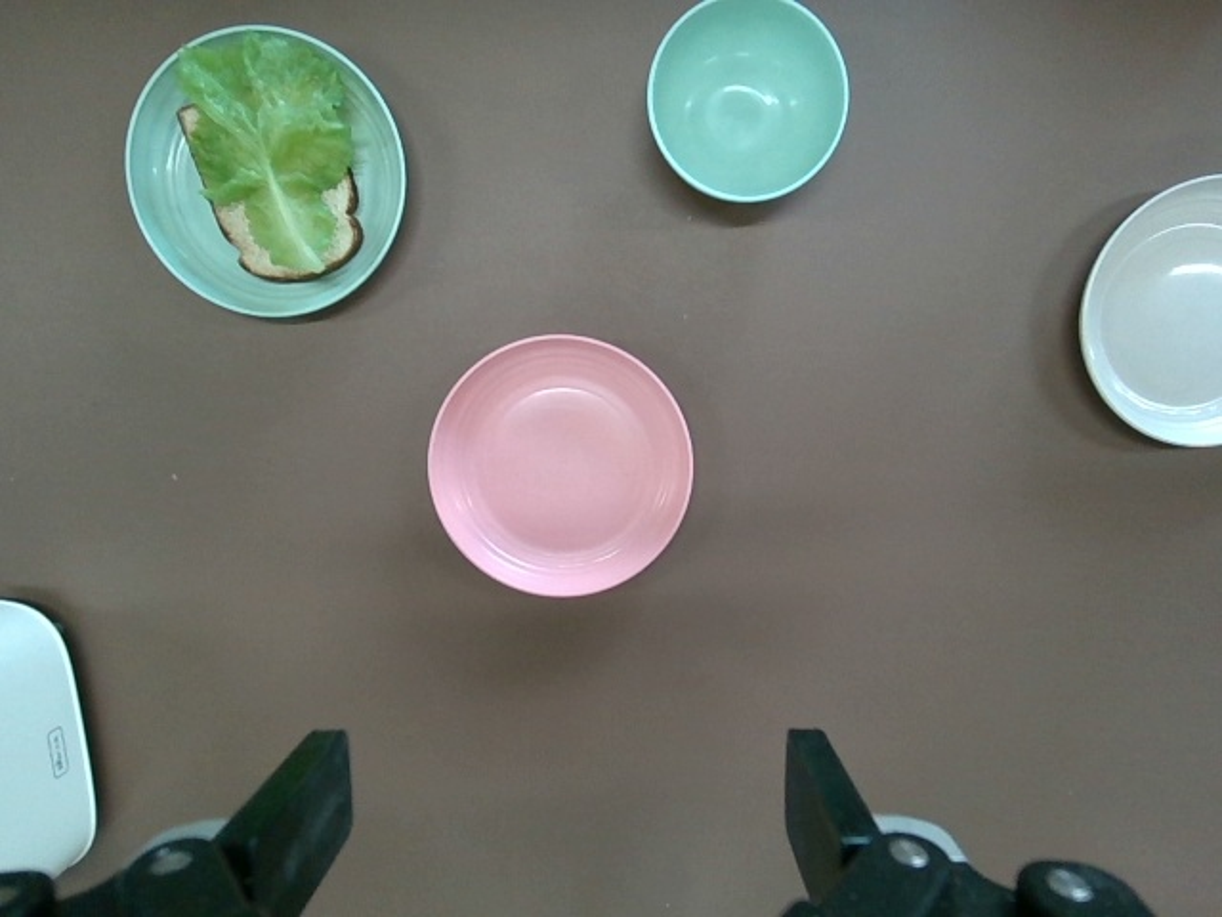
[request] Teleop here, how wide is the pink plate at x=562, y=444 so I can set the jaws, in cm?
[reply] approximately 19.6 centimeters
